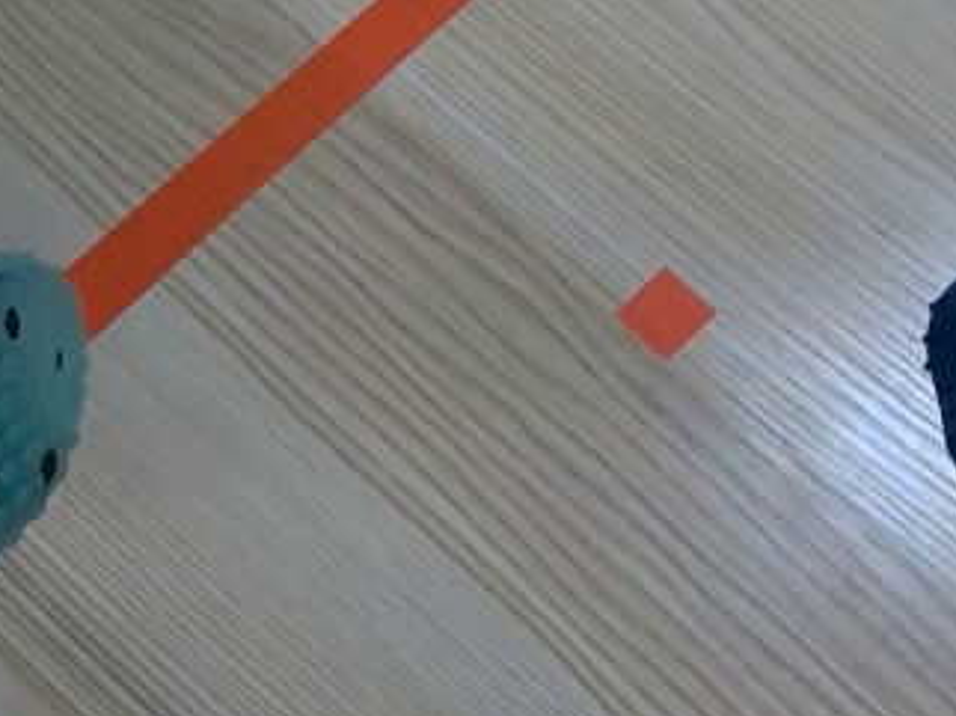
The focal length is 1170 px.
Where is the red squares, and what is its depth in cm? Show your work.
Location: (663, 316)
Endpoints: (637, 288), (690, 341)
Size in the image = sqrt((690 - 637)**2 + (341 - 288)**2) = 75 px
True size ~ 2.0 cm
Distance = focal length * true size / size in the image = 1170 * 2.0 / 75 = 31.2 cm
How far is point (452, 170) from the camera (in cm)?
32.5
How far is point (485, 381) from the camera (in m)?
0.306
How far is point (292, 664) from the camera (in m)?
0.279
